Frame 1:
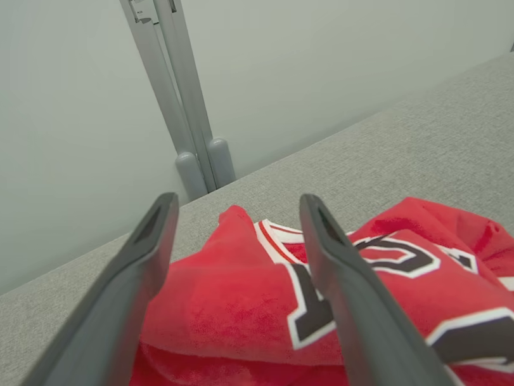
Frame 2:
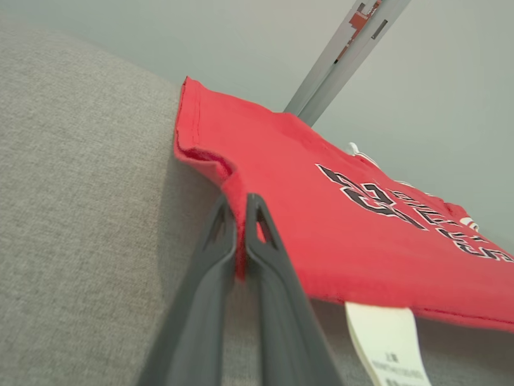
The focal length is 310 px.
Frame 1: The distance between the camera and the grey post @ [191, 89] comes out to 498 millimeters.
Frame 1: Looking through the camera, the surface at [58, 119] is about 425 millimeters away.
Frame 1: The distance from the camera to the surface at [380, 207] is 273 millimeters.
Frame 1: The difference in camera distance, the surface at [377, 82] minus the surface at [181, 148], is 125 millimeters.
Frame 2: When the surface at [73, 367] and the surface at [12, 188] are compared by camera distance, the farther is the surface at [12, 188].
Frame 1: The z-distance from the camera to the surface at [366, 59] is 629 millimeters.
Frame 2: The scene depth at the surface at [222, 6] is 517 millimeters.
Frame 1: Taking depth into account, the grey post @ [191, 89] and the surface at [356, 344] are 493 millimeters apart.
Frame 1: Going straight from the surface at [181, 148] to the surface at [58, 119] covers 203 millimeters.
